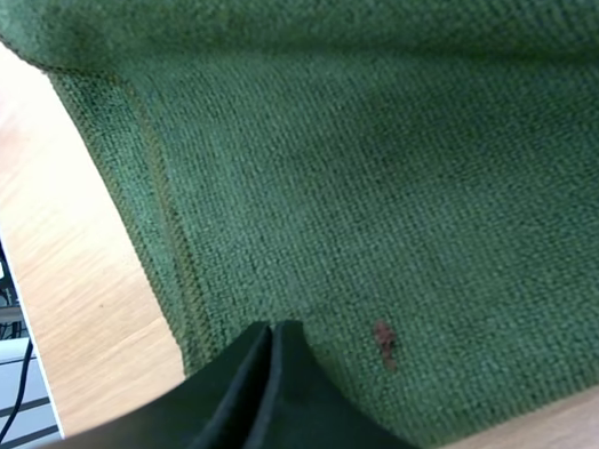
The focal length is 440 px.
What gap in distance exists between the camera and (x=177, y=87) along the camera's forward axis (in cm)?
14.5

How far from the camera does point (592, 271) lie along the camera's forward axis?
9.8cm

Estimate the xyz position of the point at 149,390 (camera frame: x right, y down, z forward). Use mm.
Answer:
(-52, 58, 157)

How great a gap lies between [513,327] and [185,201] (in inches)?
3.93

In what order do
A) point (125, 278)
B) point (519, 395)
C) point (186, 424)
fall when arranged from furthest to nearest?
point (125, 278) → point (519, 395) → point (186, 424)

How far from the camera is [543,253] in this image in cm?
10.3

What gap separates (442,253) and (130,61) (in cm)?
11.5

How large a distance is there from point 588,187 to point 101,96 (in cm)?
15.3

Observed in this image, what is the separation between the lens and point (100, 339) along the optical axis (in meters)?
0.168

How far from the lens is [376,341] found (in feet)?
0.374

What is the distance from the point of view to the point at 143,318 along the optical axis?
16.2cm

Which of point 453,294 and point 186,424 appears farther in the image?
point 453,294

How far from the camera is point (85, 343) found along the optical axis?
0.170m

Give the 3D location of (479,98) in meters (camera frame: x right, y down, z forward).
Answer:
(0.047, -0.033, 0.111)

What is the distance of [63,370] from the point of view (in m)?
0.173

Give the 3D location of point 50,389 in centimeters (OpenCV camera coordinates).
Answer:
(-9.5, 6.3, 17.4)

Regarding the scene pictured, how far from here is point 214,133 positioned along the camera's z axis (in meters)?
0.140

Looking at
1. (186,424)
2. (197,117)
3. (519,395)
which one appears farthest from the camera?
(197,117)

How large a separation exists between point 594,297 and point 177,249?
0.114m

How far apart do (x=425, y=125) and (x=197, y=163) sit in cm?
7.1

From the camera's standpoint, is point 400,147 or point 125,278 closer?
point 400,147

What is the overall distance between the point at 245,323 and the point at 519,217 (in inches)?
3.11
